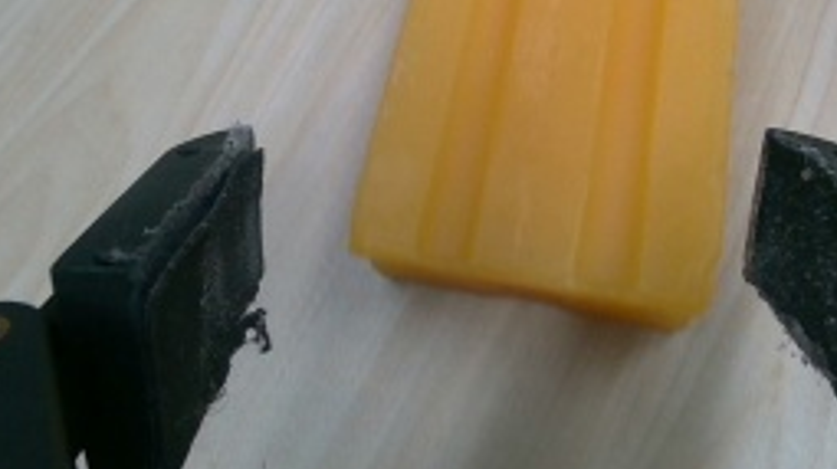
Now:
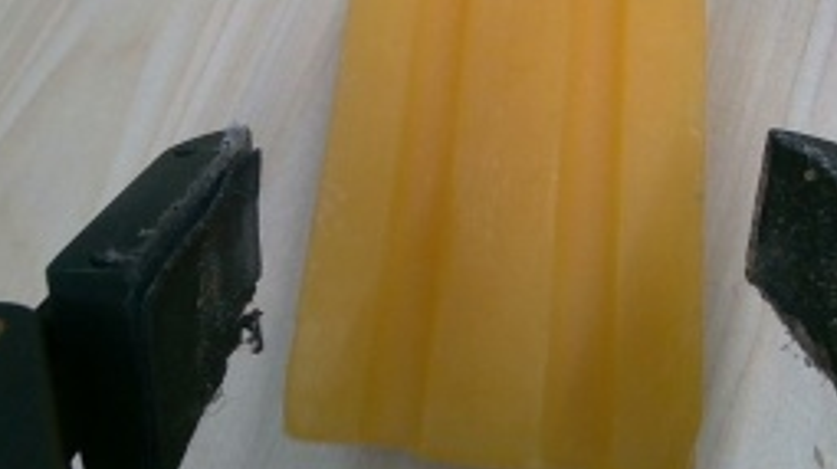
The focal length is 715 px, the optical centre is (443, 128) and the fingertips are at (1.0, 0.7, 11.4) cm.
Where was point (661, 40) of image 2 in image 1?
out of view
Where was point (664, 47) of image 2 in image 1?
out of view
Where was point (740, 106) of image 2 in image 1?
[762, 61]
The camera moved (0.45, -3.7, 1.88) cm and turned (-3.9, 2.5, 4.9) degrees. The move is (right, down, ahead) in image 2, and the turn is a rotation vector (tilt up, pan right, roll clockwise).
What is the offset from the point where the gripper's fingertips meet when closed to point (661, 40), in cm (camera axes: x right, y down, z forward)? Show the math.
In image 1: out of view, so can't triangulate
Estimated depth ≈ 13.4 cm
Right of the camera = (x - centre x) * depth / focal length = (661 - 443) * 13.4 / 715 = 4.1 cm
Down from the camera = (y - centre y) * depth / focal length = (40 - 128) * 13.4 / 715 = -1.6 cm
From the fingertips = (right, down, depth) - fingertips = (4.1, -1.6, 13.4) - (1.0, 0.7, 11.4) = (3.1, -2.3, 2.0) cm
Is that point where the fingertips would close? no
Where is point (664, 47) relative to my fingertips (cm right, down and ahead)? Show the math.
In image 1: out of view, so can't triangulate
Estimated depth ≈ 13.3 cm
Right of the camera = (x - centre x) * depth / focal length = (664 - 443) * 13.3 / 715 = 4.1 cm
Down from the camera = (y - centre y) * depth / focal length = (47 - 128) * 13.3 / 715 = -1.5 cm
From the fingertips = (right, down, depth) - fingertips = (4.1, -1.5, 13.3) - (1.0, 0.7, 11.4) = (3.1, -2.2, 1.9) cm
Is that point where the fingertips would close? no
